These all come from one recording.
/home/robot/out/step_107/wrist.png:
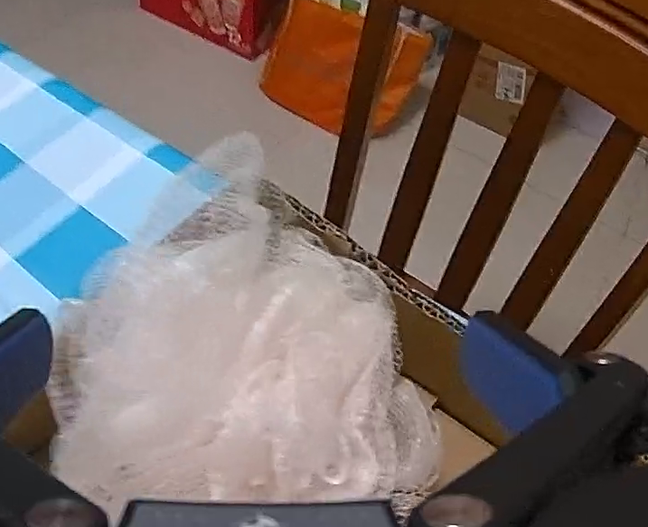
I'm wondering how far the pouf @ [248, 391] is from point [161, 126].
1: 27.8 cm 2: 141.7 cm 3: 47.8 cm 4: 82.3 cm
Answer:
2
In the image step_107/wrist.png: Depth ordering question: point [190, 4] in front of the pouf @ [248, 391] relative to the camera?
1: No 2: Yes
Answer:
1
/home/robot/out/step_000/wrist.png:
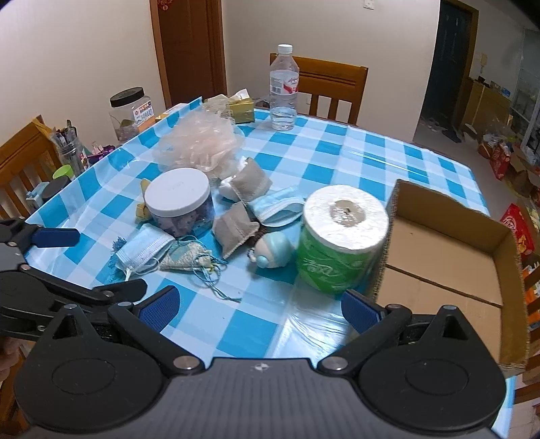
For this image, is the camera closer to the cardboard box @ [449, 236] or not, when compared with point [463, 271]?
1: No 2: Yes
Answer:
1
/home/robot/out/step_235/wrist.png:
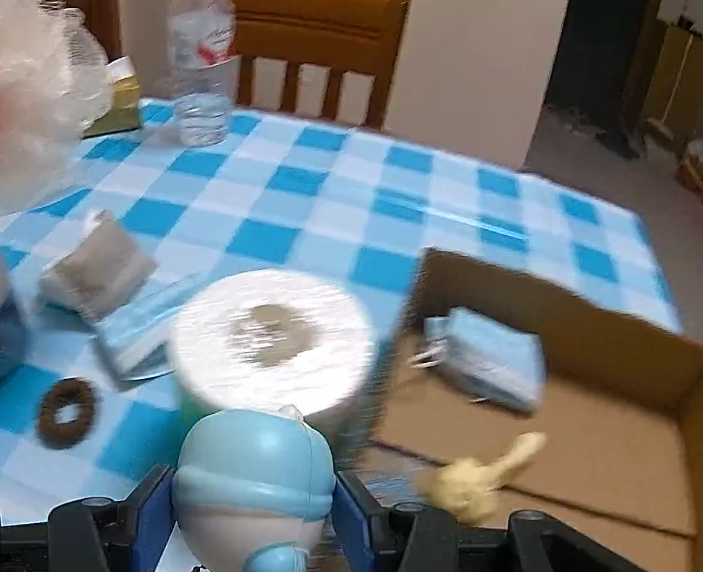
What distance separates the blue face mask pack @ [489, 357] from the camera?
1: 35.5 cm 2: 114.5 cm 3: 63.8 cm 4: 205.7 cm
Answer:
1
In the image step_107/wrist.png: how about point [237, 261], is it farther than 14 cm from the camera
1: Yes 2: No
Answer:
1
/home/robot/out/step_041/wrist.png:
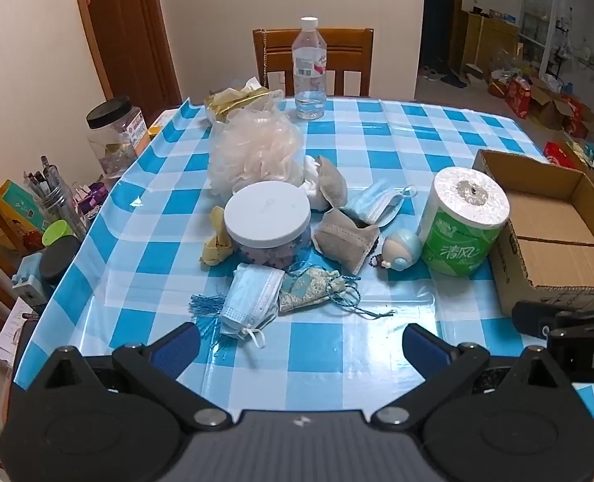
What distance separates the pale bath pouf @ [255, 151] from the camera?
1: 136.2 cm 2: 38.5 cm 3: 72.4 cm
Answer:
2
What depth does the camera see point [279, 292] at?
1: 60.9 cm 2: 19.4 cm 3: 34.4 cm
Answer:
3
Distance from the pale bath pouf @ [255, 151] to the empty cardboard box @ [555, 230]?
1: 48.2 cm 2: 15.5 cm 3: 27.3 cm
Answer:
1
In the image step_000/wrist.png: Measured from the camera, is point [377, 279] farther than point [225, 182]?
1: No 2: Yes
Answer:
1
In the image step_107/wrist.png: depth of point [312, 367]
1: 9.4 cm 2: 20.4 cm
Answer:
2
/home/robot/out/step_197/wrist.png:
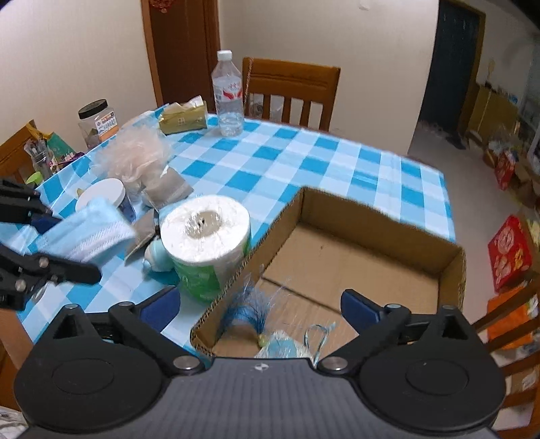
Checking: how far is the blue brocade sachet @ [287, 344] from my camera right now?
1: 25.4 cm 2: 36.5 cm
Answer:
1
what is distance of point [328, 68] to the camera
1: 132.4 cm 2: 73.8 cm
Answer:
2
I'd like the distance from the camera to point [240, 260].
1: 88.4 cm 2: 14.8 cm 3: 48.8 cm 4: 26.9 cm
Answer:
4
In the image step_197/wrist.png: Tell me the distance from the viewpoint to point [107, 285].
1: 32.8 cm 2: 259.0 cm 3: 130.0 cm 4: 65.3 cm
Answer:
1
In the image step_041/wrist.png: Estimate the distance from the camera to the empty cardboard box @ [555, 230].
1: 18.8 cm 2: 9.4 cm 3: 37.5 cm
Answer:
3
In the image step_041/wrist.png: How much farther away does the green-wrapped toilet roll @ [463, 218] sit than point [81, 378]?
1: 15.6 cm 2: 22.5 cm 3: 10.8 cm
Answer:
2
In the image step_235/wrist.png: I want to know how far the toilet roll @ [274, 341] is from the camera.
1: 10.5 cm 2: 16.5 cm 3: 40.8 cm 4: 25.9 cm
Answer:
4
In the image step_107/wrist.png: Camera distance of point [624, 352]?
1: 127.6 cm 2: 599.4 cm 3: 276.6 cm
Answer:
1
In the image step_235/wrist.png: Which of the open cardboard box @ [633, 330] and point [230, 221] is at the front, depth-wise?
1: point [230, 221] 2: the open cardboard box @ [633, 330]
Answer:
2
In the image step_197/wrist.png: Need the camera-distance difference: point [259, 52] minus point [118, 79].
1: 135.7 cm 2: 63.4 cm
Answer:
2
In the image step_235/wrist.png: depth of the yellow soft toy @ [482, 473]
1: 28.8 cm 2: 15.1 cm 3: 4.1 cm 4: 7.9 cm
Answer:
1
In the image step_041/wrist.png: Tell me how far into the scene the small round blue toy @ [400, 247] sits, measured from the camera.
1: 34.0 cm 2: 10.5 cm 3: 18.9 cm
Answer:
1
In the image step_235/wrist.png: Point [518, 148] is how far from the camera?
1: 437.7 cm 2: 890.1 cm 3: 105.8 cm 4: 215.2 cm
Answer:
4
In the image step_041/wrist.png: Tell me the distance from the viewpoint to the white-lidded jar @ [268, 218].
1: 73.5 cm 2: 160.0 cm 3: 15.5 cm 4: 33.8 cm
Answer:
4
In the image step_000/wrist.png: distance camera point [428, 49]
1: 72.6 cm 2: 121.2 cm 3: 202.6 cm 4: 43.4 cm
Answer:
2
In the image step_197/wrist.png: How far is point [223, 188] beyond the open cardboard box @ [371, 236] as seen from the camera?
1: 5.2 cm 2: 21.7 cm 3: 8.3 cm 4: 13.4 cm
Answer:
4
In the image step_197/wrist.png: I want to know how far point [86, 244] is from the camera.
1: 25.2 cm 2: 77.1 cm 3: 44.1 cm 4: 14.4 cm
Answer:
4
